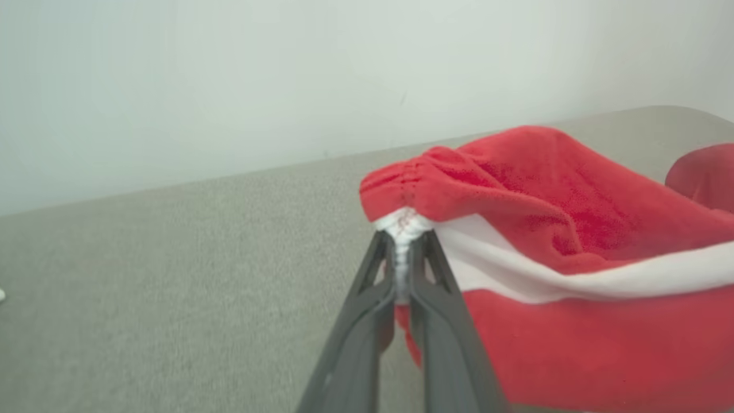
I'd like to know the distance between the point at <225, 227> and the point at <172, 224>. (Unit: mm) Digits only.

45

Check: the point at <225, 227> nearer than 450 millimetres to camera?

yep

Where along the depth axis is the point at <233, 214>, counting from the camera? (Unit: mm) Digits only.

324

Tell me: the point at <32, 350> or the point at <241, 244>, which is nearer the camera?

point at <32, 350>

